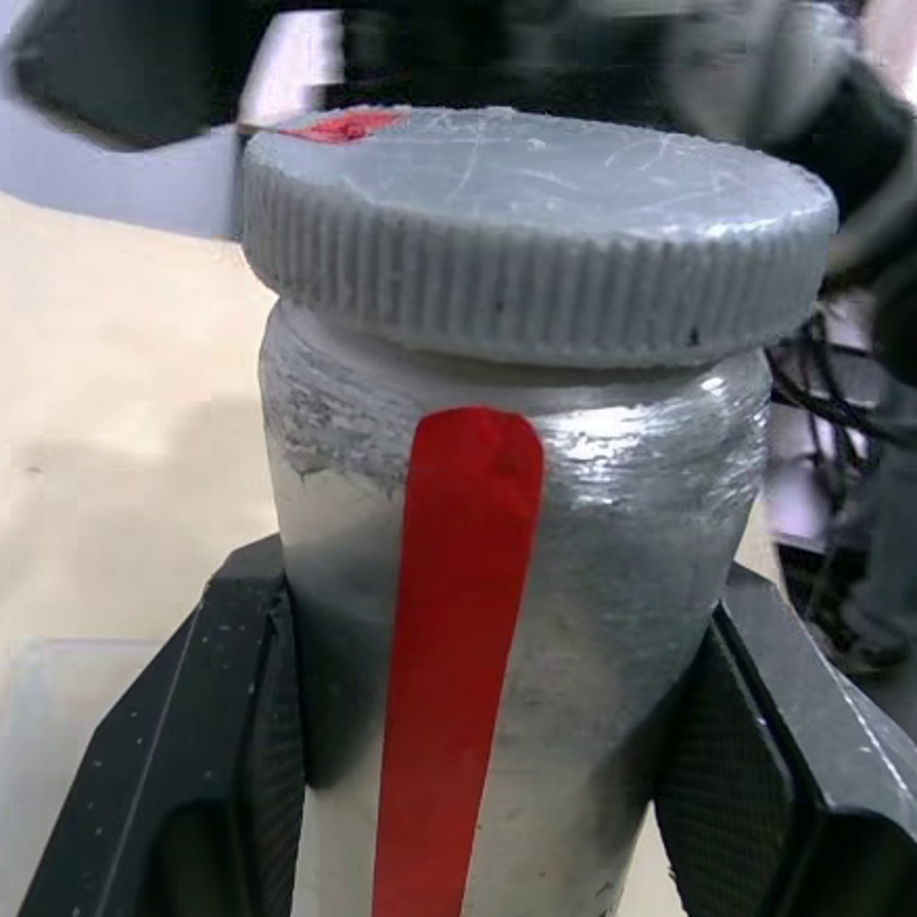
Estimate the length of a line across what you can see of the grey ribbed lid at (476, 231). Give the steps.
Actual size ≈ 4.5 cm
Endpoints: (243, 198), (820, 280)
Apparent size = √((820 - 243)² + (280 - 198)²) = 583 px
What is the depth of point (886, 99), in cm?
25.8
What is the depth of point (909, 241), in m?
0.278
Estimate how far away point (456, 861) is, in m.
0.077
